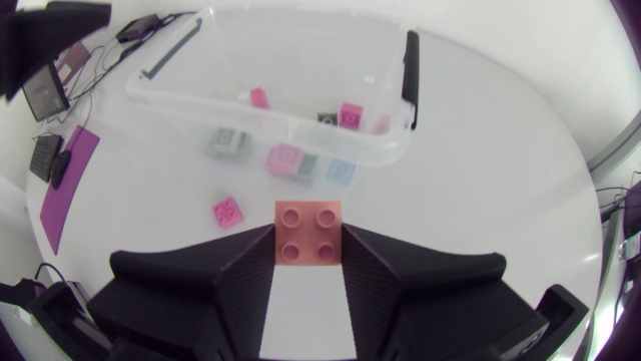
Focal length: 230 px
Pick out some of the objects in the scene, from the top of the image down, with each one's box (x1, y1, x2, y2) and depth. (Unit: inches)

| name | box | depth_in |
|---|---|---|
| clear plastic container | [127, 3, 418, 166] | 12.4 |
| pink toy brick | [250, 88, 269, 109] | 13.4 |
| pink toy brick | [340, 102, 363, 129] | 12.6 |
| pink toy brick | [265, 143, 304, 175] | 11.3 |
| light blue toy brick | [328, 158, 356, 186] | 11.3 |
| pink toy brick | [212, 197, 244, 230] | 10.7 |
| pink toy brick | [275, 201, 343, 266] | 3.9 |

